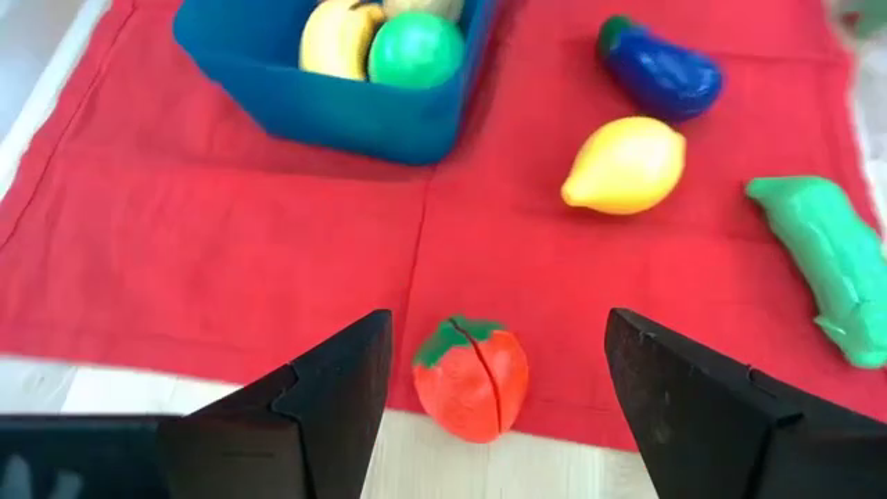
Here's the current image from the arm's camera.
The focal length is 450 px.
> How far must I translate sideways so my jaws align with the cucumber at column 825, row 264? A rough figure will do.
Right: 15 cm.
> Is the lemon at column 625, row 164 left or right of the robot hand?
Right.
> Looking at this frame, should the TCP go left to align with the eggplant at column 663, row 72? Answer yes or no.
No.
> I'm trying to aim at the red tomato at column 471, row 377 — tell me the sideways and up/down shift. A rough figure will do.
Left: 0 cm, then down: 3 cm.
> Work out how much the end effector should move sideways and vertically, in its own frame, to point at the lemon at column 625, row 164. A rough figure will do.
Right: 7 cm, then up: 3 cm.
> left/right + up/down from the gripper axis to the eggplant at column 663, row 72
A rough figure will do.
Right: 10 cm, then up: 6 cm.
